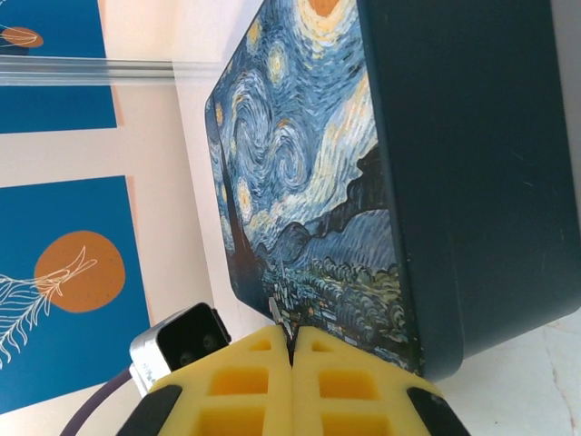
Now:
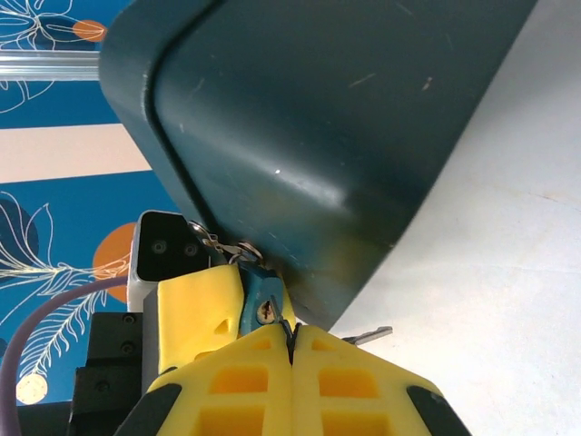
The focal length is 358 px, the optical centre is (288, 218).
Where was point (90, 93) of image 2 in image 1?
[26, 99]
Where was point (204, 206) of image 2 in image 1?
moved
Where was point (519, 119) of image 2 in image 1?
hidden
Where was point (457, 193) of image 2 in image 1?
hidden
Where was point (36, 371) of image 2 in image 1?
out of view
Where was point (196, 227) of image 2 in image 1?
moved
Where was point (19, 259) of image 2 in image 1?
out of view
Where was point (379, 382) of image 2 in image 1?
on the gripper
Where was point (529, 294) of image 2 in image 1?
hidden
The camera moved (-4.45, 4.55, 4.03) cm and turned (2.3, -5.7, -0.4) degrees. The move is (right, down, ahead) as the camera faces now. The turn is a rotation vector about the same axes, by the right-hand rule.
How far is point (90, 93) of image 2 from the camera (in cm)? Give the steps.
In image 1: (26, 99)
Lens distortion: small
Corrected for the turn = (26, 99) rotated by (-2.3, 5.7, 0.4) degrees = (81, 120)
Parallax in y = 120 - 93 = 27 px
Pixels from centre = 120 - 218 = -98 px
Depth = (focal length × move down - pixels from centre × move ahead) / parallax = (358 × 4.55 - (-98) × 4.03) / 27 = (1628.9 - (-394.94)) / 27 = 2023.84 / 27 = 75.0 cm
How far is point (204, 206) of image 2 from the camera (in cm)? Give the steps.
In image 1: it moved, so can't triangulate
Estimated depth ≈ 11.5 cm
